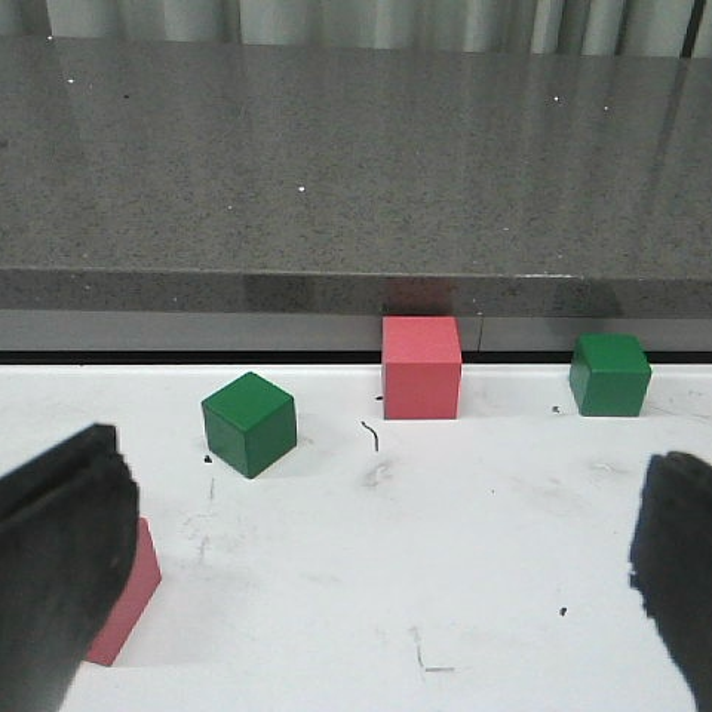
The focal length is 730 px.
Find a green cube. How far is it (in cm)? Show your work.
Position in the image: (248, 416)
Opposite edges: (212, 451), (287, 393)
Apparent size = sqrt((287 - 212)^2 + (451 - 393)^2) = 95 px
True size: about 7.2 cm
Distance from the camera = focal length * true size / apparent size = 730 * 7.2 / 95 = 55.3 cm
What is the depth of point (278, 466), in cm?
53.7
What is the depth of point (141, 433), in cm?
55.9
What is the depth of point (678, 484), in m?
0.091
